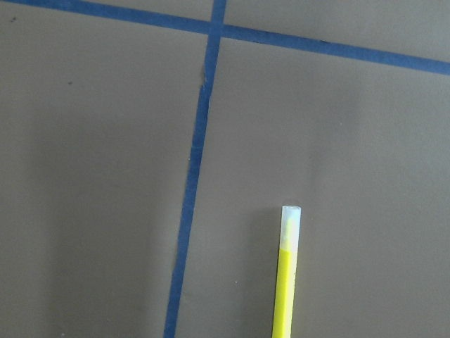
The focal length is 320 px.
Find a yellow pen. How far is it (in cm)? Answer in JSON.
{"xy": [291, 213], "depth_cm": 27.5}
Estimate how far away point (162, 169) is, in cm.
27.4
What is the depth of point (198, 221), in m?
0.280
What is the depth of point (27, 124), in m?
0.267
